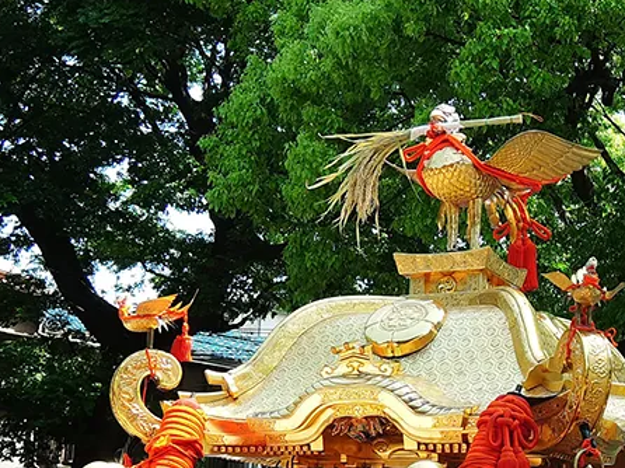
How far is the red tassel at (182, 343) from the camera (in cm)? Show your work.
Edge pixels: (186, 318), (184, 362)
Actual span ≈ 17.6 cm
Apparent span = √((186 − 184)² + (362 − 318)²) = 44 px
Focal length ≈ 1160 px
Depth = focal length × actual span ÷ apparent span = 1160 × 17.6 ÷ 44 = 464.0 cm
